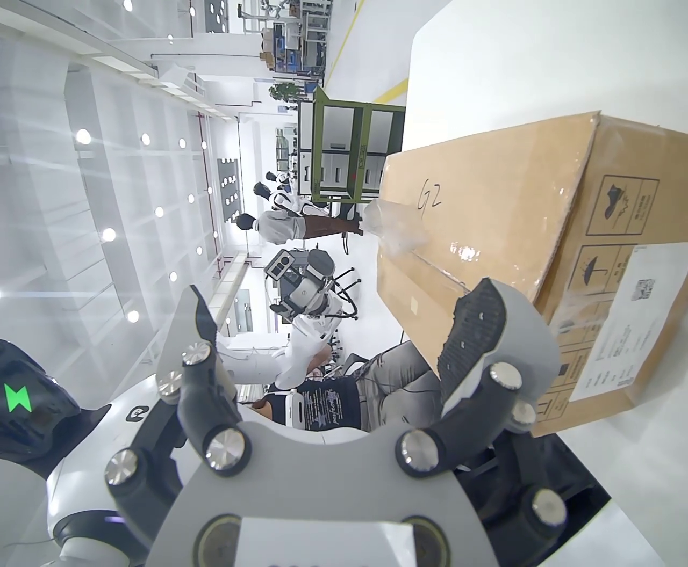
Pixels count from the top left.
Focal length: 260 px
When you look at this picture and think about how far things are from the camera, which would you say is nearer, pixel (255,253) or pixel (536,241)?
Pixel (536,241).
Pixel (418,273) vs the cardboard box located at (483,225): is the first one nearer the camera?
No.
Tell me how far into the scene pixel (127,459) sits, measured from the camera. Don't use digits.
Six centimetres.
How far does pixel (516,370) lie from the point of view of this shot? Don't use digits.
Seven centimetres.
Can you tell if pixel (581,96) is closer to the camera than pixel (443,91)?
Yes.
